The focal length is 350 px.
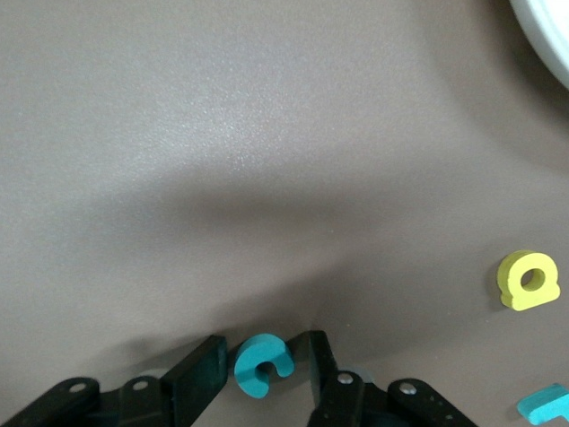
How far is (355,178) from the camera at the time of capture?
0.479ft

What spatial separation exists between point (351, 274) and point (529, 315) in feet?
0.30

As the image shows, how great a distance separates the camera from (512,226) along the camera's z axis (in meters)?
0.16

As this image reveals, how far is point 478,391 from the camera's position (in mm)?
163

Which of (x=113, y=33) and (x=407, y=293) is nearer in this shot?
(x=113, y=33)

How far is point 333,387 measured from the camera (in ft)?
0.36

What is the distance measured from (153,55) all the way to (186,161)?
0.04m

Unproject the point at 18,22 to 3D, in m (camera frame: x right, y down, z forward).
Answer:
(-0.096, -0.069, 0.126)

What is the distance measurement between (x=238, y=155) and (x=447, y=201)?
9.2 centimetres

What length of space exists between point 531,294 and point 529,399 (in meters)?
0.06

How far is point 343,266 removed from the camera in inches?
5.88

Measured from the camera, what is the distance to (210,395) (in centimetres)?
13.8

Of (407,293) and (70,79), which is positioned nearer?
(70,79)

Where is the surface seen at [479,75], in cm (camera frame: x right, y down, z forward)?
(8.3, -5.8, 14.7)

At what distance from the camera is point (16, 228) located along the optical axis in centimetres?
13.4

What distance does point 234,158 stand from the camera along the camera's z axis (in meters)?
0.14

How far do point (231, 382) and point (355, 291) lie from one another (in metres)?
0.07

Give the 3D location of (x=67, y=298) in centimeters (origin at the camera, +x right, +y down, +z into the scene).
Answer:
(-8.7, 3.4, 13.9)

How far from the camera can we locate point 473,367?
0.16 m

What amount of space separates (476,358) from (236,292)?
0.12m
